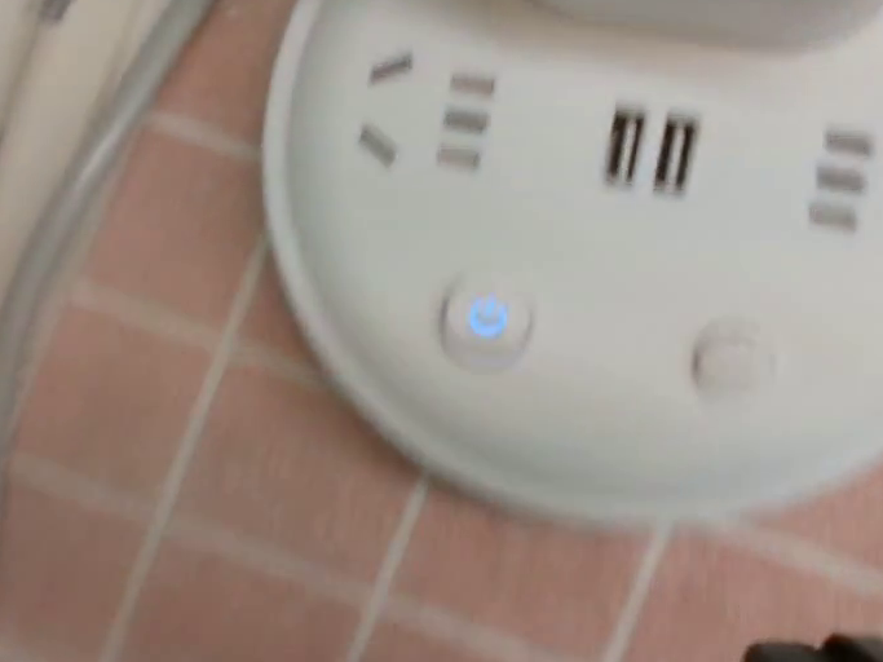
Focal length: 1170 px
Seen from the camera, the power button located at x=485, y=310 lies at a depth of 20.2cm.
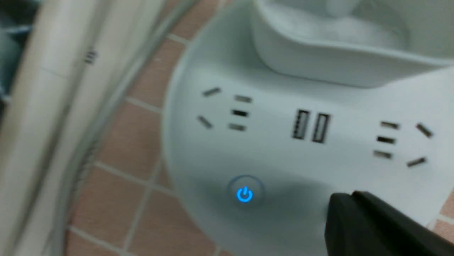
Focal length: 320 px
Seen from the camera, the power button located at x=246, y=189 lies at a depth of 14.0cm.
